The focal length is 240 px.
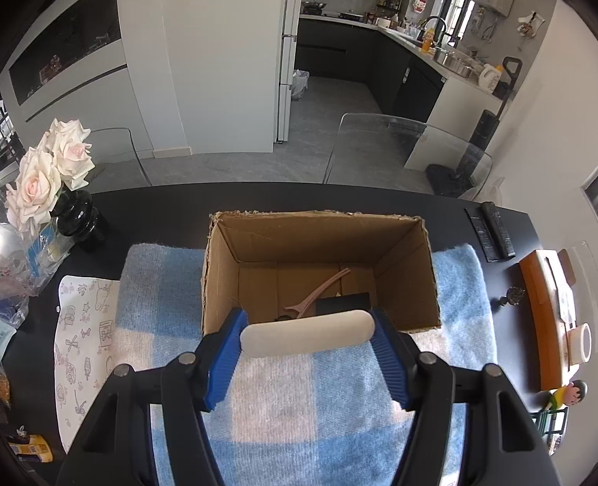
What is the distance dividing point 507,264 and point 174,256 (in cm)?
64.5

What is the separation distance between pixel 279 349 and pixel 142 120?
1.674 metres

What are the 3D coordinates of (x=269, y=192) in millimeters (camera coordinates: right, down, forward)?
(-51, -88, 408)

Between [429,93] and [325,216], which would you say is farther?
[429,93]

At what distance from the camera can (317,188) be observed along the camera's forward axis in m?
0.425

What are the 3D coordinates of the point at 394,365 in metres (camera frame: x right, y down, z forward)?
(0.036, 0.046, 0.077)

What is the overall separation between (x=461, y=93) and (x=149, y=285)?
5.386 ft

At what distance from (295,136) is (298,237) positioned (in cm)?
161.7

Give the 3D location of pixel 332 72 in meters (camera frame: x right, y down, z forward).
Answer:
(0.376, -2.000, 2.249)

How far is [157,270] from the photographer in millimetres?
290

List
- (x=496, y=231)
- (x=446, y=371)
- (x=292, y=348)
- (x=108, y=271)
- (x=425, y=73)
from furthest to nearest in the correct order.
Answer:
1. (x=425, y=73)
2. (x=496, y=231)
3. (x=108, y=271)
4. (x=292, y=348)
5. (x=446, y=371)

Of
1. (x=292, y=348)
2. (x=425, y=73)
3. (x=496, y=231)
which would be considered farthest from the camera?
(x=425, y=73)

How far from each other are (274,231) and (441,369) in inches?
7.27

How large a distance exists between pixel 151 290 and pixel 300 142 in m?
1.567

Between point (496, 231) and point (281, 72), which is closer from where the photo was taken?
point (496, 231)

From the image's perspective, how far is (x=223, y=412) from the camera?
219 millimetres

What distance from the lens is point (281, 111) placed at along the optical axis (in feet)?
4.460

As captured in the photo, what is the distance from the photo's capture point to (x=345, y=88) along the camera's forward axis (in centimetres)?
230.5

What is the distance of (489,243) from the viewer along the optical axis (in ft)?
1.308

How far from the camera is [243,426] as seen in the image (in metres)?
0.214

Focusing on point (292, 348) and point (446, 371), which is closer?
point (446, 371)

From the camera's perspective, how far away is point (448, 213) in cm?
43.2

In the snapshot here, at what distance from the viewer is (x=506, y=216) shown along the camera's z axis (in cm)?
45.8
